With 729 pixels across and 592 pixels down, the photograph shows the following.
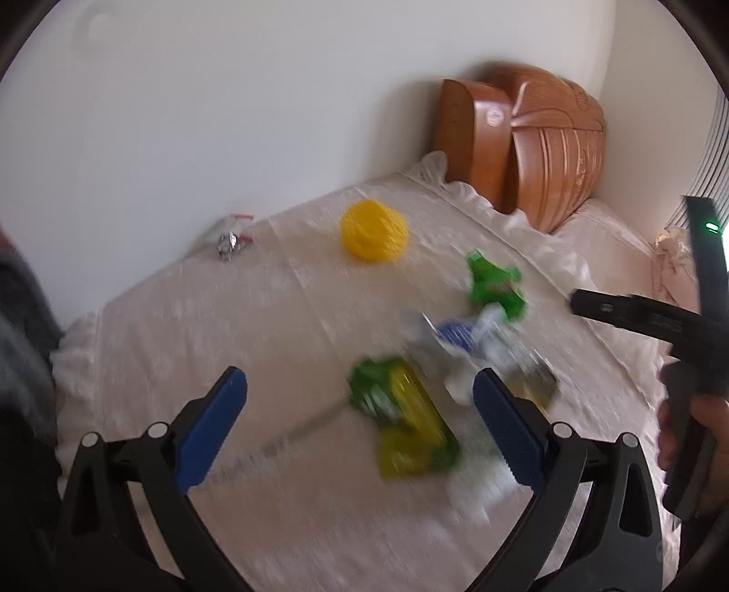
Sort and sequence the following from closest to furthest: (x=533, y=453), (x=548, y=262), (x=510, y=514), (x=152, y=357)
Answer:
(x=533, y=453)
(x=510, y=514)
(x=152, y=357)
(x=548, y=262)

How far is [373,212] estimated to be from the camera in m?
0.309

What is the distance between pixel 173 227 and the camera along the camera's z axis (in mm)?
307

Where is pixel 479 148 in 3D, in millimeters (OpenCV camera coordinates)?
(200, -248, 391)

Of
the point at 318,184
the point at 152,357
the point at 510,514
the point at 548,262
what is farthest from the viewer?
the point at 318,184

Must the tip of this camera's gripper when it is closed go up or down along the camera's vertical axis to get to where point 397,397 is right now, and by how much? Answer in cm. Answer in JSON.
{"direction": "down", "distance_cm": 4.2}

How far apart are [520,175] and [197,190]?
1.880 ft

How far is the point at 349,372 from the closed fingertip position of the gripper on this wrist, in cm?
11.9

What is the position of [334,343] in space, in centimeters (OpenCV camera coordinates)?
(-2.4, 4.4, 26.2)

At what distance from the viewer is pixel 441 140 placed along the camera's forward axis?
0.424 metres

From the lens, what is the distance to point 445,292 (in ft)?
0.988

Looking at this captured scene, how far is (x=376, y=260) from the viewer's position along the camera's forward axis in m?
0.319

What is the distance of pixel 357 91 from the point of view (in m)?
0.328

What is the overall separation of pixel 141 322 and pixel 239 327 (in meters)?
0.146

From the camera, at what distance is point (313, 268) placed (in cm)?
32.3

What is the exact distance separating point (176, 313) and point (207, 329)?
58 mm

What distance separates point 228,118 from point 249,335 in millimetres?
259

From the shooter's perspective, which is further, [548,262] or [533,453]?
[548,262]

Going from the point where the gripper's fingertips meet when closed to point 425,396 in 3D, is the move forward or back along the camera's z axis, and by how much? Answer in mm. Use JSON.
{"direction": "forward", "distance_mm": 74}

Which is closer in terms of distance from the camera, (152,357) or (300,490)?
(300,490)

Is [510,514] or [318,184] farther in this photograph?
[318,184]

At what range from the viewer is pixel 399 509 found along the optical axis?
0.562ft

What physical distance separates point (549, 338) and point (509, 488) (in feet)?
0.570

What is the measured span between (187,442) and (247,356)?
7.84 inches

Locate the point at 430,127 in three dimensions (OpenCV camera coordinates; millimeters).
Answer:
(131, -315, 442)

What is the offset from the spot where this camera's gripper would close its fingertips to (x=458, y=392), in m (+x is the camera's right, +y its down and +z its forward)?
(0.071, 0.034, 0.054)

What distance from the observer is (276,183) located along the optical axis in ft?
1.197
